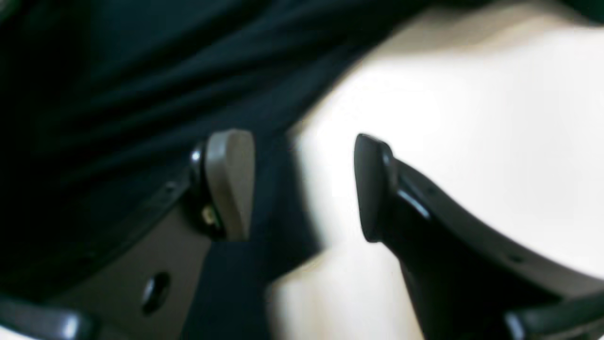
[request] Between the surface at (589,63) and the surface at (149,236), what's the distance?
[reply] 30 centimetres
[request] Range to the surface at (589,63)?
[reply] 19 centimetres
[request] Camera-to-surface at (287,21) range?
[reply] 22 centimetres
[request] I'm trying to tell which is farther from the camera, the surface at (279,134) or the surface at (149,236).
[reply] The surface at (279,134)
[request] How far into the scene is the surface at (266,301), counting from the camera?
[reply] 19 centimetres
[request] Find the distance between the surface at (406,68) and the surface at (279,134).
[reply] 12 centimetres
[request] I'd like the distance from the camera to the surface at (567,87).
[reply] 19 centimetres
